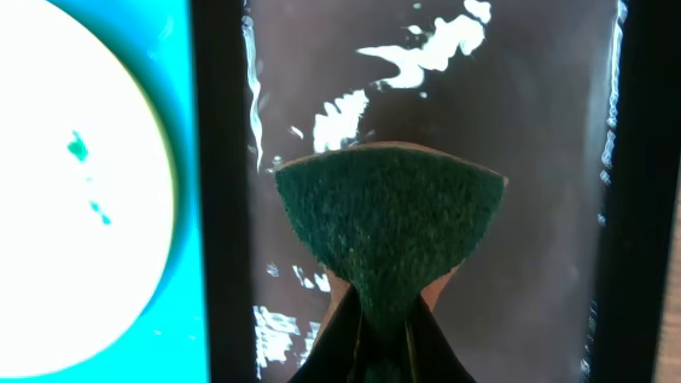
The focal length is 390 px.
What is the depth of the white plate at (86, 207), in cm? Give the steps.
Real size ≈ 16.7 cm
Opposite edges: (86, 29), (86, 358)
Size in pixels = 358 - 29 = 329 px
Distance from the camera = focal length * real size / size in pixels = 390 * 16.7 / 329 = 19.8 cm
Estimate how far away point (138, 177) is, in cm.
18.9
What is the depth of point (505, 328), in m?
0.199
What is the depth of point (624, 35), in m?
0.174
